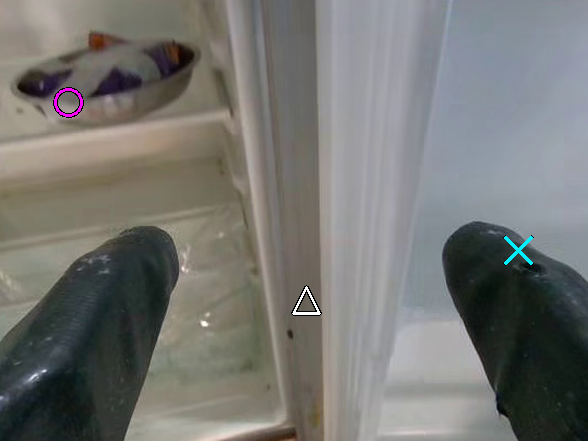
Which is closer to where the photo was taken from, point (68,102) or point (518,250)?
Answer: point (518,250)
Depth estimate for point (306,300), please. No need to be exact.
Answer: 38 cm
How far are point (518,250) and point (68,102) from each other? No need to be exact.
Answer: 36 cm
